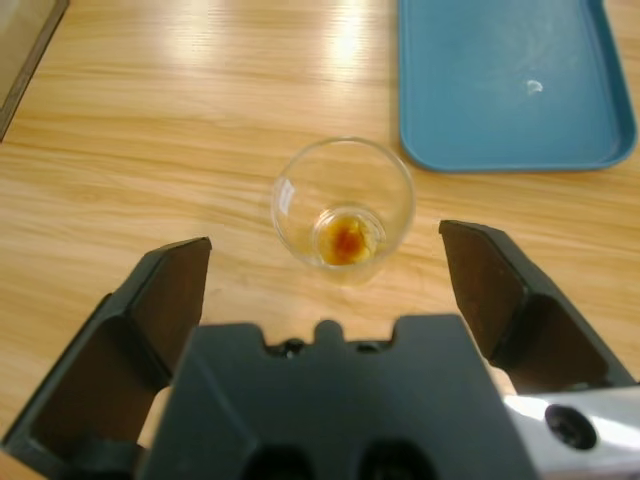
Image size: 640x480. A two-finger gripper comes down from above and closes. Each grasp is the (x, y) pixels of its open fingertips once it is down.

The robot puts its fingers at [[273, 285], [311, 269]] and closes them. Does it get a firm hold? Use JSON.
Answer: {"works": false, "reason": "misses"}

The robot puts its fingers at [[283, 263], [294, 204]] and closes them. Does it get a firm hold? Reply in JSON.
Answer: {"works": false, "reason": "finger_hits_object"}

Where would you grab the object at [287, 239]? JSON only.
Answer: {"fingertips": [[268, 236], [312, 223]]}

